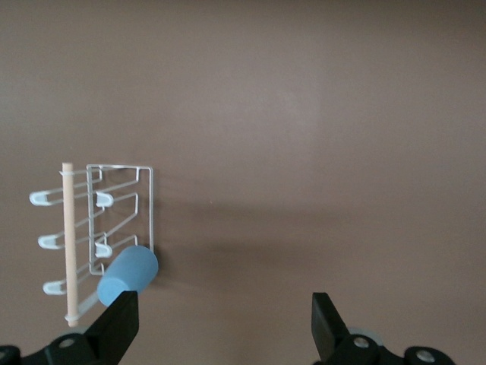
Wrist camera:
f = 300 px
What's the horizontal offset of the cup at (128, 274) from the tool tip in this view? left: 18.1 cm
How much reach is still needed along the approach axis to get level with the cup at (128, 274)? roughly 30.5 cm
